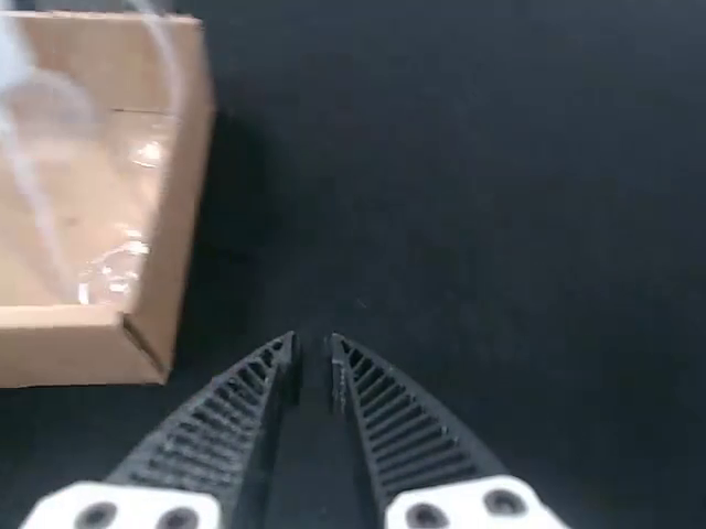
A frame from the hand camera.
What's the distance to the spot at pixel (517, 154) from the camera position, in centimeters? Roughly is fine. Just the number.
24
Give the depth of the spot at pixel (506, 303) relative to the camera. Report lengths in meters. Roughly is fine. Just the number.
0.21
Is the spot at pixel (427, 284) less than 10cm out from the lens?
no
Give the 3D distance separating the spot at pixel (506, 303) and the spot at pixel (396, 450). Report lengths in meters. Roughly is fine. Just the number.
0.13
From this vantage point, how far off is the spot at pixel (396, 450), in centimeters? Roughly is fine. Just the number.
9
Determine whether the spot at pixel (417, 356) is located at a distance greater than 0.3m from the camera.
no
